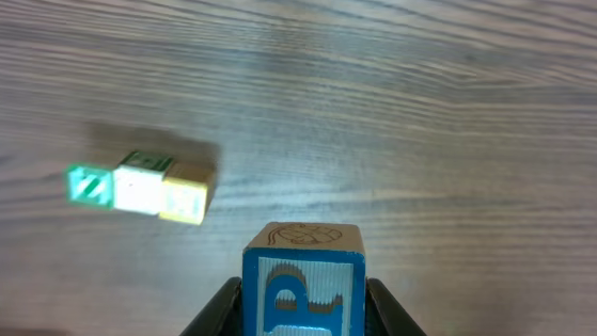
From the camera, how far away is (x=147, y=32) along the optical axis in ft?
0.713

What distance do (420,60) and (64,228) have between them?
0.302 m

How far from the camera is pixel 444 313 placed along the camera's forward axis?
32.6cm

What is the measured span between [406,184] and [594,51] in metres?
0.147

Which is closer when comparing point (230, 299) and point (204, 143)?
point (230, 299)

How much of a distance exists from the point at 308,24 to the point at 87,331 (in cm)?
34.9

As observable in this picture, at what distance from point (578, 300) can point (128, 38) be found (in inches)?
17.20

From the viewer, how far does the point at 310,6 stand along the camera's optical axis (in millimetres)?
211

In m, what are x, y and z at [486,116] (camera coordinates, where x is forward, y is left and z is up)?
(0.241, -0.132, 0.036)

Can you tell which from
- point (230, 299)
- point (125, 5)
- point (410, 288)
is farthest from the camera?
point (410, 288)

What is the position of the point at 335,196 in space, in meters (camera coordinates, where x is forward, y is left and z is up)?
(0.270, -0.029, -0.022)

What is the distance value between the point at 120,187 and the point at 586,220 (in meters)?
0.361

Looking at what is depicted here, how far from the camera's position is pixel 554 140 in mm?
249

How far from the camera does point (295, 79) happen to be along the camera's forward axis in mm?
230

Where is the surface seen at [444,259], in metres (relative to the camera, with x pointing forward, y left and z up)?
(0.297, -0.127, -0.080)

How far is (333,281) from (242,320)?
25 millimetres

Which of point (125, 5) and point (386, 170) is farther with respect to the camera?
point (386, 170)

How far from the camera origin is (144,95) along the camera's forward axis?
0.235 meters

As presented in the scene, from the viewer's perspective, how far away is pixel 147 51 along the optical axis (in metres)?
0.222

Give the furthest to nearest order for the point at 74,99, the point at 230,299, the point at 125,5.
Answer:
1. the point at 74,99
2. the point at 125,5
3. the point at 230,299

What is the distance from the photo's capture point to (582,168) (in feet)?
0.850

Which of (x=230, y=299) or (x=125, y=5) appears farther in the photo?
(x=125, y=5)

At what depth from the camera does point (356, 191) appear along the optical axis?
0.878 feet
